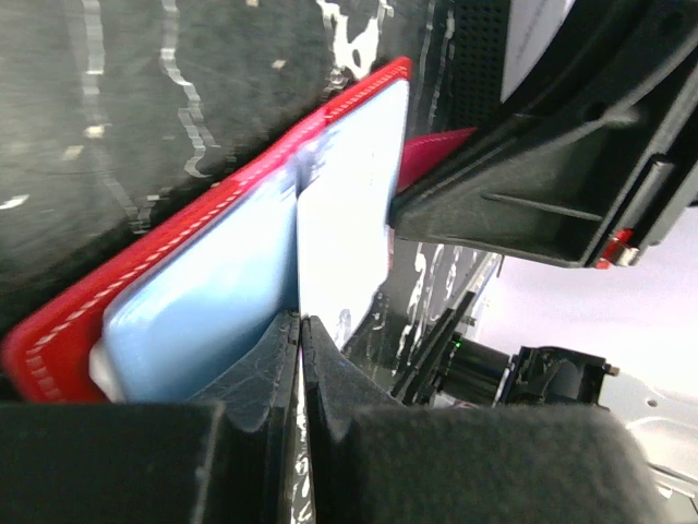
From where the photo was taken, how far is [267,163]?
0.116m

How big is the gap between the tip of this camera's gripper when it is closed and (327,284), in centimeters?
1.8

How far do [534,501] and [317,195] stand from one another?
11.3 centimetres

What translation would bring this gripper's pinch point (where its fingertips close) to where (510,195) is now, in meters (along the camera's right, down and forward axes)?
(0.079, -0.045, 0.042)

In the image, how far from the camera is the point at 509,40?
0.222 meters

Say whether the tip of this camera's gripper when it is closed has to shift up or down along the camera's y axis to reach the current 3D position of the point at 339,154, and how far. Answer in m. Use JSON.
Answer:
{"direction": "up", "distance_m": 0.051}

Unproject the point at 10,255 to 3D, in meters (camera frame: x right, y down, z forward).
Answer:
(-0.053, -0.001, 0.069)

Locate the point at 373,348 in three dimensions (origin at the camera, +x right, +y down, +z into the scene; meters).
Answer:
(0.014, 0.050, 0.276)

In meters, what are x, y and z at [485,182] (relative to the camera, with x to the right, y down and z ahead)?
(0.052, -0.030, 0.186)

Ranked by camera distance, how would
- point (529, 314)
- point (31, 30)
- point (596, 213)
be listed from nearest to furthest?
point (31, 30)
point (596, 213)
point (529, 314)

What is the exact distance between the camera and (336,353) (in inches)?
4.26

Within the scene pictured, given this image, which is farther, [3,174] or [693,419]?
[693,419]

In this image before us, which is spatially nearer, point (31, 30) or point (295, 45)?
point (31, 30)

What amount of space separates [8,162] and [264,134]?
0.211 ft

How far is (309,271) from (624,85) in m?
0.125

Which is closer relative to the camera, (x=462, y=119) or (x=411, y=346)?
(x=462, y=119)

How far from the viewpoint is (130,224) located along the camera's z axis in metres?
0.089

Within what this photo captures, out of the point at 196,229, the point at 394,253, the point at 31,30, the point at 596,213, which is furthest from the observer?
the point at 394,253

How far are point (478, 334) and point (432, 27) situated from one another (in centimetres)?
66.1

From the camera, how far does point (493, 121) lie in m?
0.197

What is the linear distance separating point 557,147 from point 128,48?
0.495 ft

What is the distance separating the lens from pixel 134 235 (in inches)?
3.57

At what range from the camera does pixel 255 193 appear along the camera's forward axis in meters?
0.111

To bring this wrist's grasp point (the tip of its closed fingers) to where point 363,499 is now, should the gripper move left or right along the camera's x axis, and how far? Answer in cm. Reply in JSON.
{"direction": "right", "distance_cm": 1.7}

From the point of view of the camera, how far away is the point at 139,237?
0.302 feet

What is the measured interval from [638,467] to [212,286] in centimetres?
8.9

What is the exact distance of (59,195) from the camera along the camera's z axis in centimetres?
7.4
